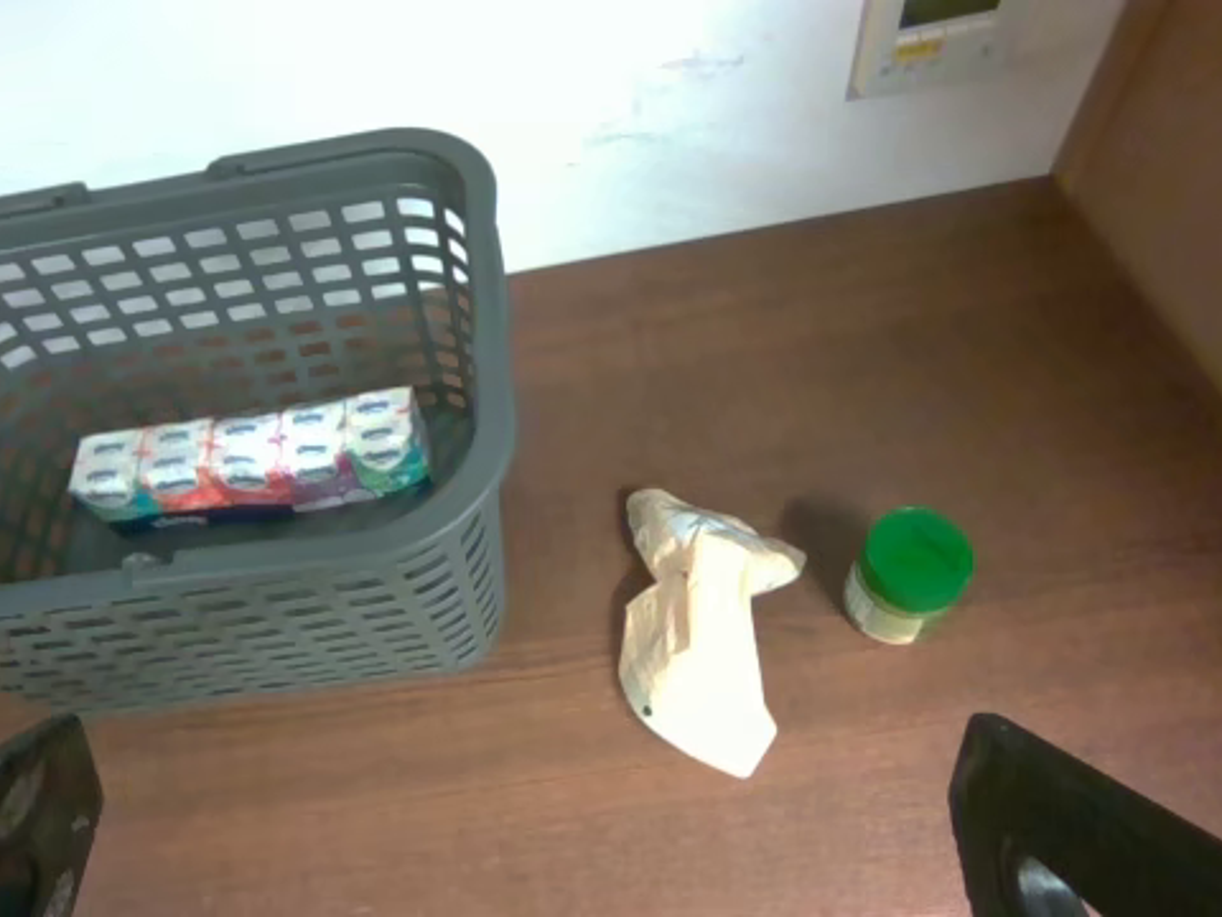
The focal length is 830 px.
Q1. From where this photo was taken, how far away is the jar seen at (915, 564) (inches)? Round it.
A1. Approximately 21 inches.

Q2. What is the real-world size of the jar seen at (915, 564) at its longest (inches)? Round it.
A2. Estimated 4 inches.

